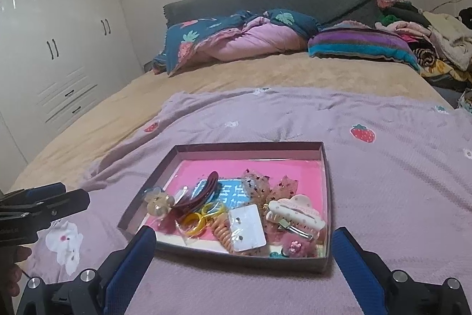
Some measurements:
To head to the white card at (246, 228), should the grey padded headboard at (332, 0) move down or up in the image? Down
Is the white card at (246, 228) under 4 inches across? Yes
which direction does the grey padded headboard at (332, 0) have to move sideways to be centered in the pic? Left
